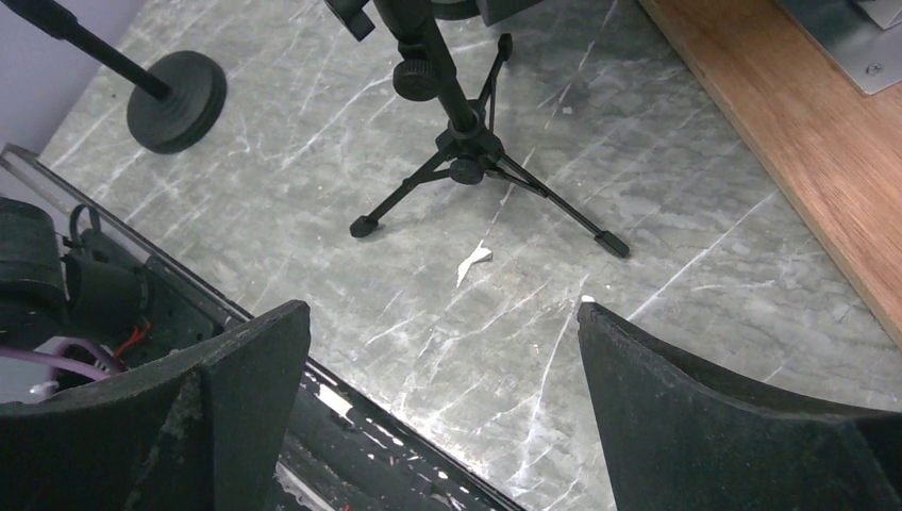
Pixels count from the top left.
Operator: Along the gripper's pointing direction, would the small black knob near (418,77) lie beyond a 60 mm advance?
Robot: Yep
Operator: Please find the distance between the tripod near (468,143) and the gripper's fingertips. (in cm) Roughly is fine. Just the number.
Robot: 16
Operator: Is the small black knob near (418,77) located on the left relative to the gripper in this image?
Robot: Yep
